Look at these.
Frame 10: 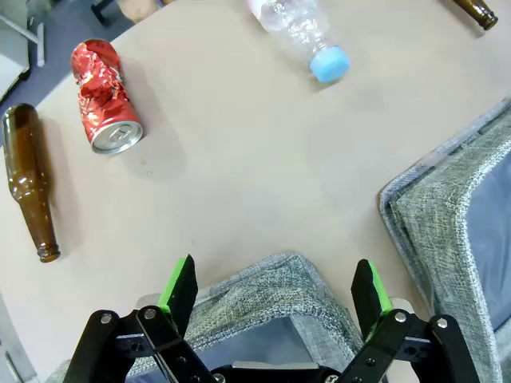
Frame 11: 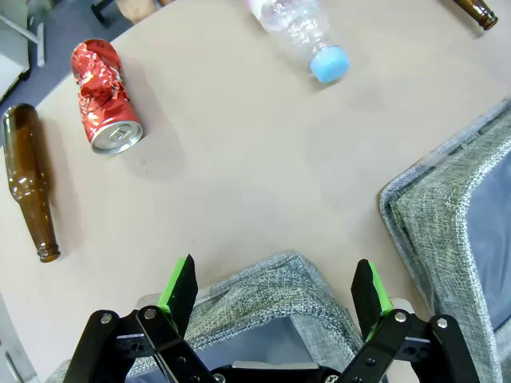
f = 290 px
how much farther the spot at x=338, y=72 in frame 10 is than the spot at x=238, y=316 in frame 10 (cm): 8
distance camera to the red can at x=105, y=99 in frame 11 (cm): 23
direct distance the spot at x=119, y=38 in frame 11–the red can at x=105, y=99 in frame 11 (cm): 12
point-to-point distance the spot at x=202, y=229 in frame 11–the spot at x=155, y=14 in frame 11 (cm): 26
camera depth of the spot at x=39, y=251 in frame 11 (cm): 25
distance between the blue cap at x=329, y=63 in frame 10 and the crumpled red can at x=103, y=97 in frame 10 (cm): 20
